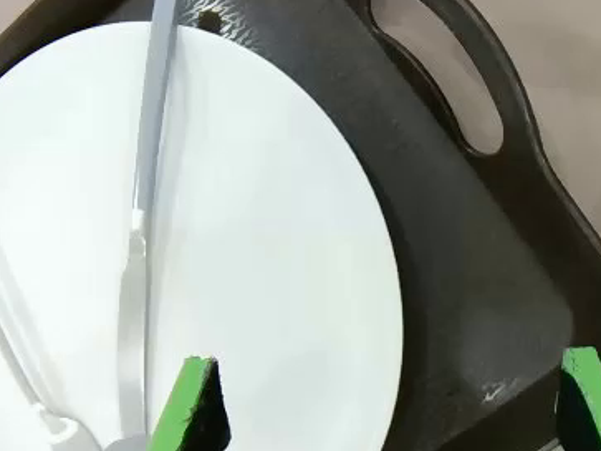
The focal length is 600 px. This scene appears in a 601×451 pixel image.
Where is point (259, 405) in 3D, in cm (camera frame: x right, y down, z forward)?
(-1.8, 7.2, 23.5)

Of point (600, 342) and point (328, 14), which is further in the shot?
point (328, 14)

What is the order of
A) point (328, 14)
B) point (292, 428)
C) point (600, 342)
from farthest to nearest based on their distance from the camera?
point (328, 14) → point (292, 428) → point (600, 342)

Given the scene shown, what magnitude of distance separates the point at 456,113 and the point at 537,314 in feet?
0.288

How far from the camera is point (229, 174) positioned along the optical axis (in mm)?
241

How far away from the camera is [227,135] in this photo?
0.789 feet

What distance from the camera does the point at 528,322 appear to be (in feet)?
0.731

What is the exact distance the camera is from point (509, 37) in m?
0.233

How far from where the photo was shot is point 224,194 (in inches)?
9.55

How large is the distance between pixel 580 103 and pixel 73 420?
0.264m

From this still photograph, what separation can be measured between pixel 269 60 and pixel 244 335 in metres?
0.118

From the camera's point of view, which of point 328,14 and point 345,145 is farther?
point 328,14

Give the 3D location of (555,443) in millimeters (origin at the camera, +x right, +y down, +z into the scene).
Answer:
(86, 77, 187)

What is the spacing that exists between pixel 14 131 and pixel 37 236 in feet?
0.170

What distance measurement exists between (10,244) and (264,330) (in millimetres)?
137

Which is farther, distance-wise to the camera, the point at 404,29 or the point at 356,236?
the point at 404,29

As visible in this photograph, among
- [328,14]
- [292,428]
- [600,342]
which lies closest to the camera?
[600,342]

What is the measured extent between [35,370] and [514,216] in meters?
0.228

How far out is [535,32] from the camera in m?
0.230

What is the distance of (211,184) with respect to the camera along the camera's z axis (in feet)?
0.803

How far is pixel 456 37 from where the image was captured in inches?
9.40

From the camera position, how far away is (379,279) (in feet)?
0.713

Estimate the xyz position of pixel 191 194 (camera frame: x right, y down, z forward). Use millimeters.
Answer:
(-46, -12, 248)
